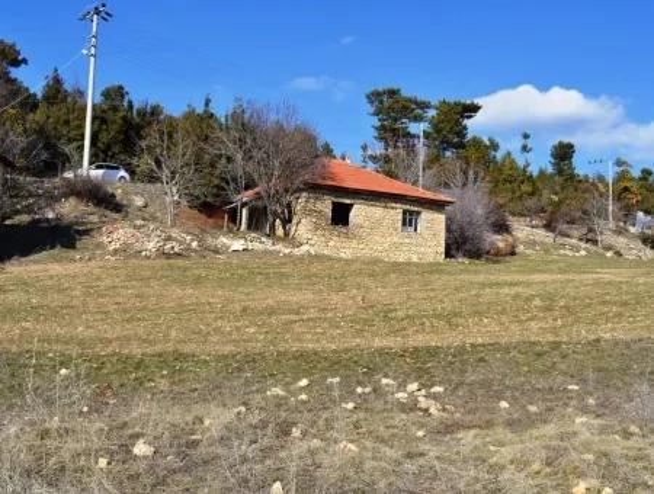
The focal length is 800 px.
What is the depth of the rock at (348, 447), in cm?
570.3
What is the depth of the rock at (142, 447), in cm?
564.5
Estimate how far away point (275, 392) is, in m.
8.203
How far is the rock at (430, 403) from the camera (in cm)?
757.6
